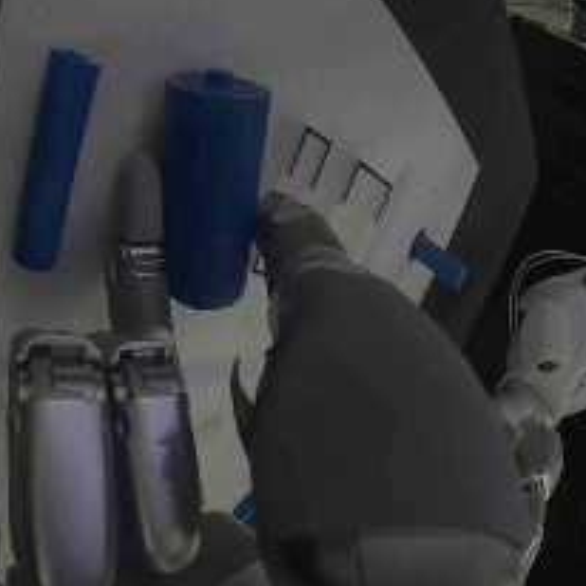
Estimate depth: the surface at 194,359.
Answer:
18.1cm, roughly.
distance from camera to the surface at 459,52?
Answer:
25.1cm, roughly.
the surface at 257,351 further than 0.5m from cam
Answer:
no
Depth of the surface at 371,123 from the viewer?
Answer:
Looks like 20.3cm.
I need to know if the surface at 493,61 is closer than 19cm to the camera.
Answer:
no
